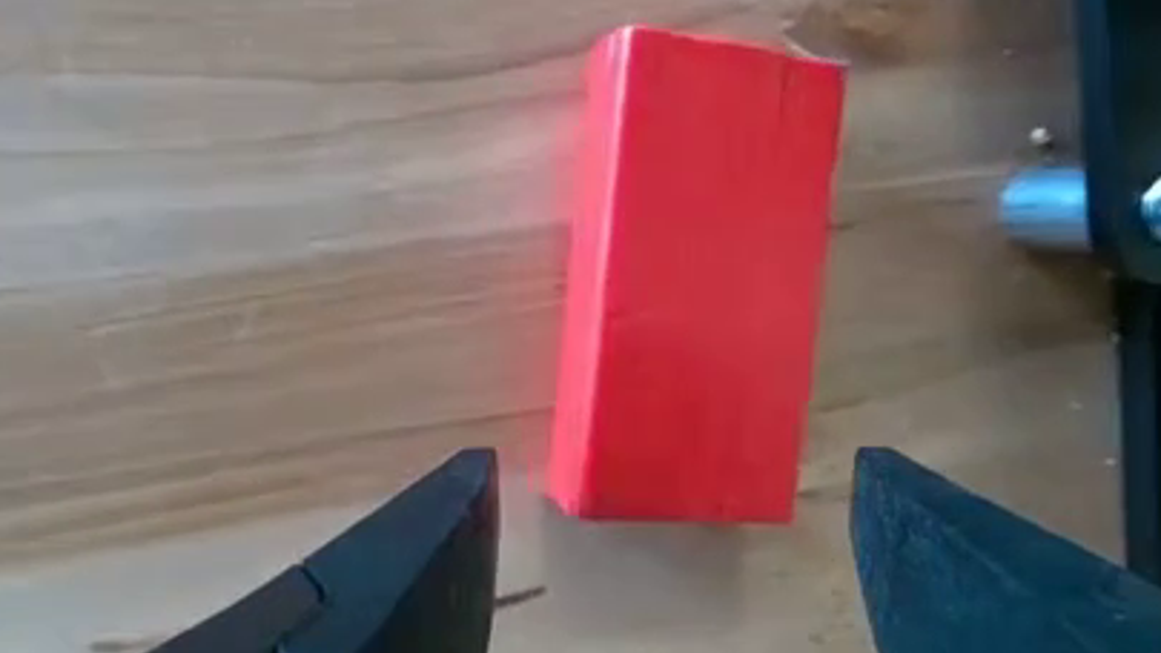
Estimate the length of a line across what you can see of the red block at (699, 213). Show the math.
Real size ≈ 6.1 cm
Edge pixels: (664, 519), (720, 38)
Apparent size = √((720 - 664)² + (519 - 38)²) = 484 px
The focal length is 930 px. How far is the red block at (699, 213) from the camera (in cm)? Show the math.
Depth = focal length × real size / apparent size = 930 × 6.1 / 484 = 11.7 cm
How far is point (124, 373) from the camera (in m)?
0.112
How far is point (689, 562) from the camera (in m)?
0.138
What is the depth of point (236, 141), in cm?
11.4
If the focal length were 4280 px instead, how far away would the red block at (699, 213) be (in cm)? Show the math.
Depth = focal length × real size / apparent size = 4280 × 6.1 / 484 = 53.9 cm
